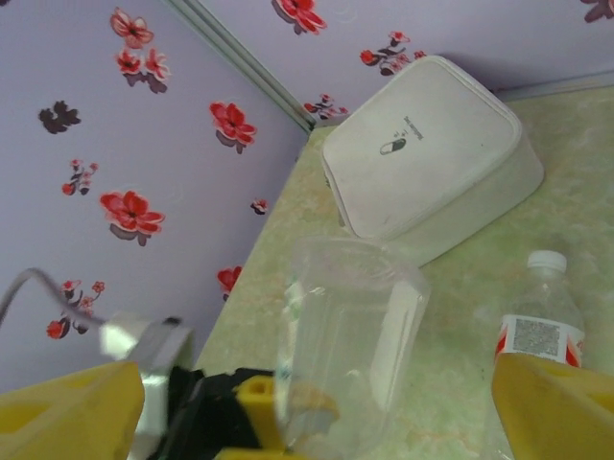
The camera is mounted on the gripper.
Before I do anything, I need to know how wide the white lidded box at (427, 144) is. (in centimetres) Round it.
about 23 cm
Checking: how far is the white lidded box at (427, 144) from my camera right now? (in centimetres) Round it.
about 46 cm
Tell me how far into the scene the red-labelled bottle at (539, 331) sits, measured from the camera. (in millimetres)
about 311 mm
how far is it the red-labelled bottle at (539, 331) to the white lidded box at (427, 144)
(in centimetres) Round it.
about 25 cm
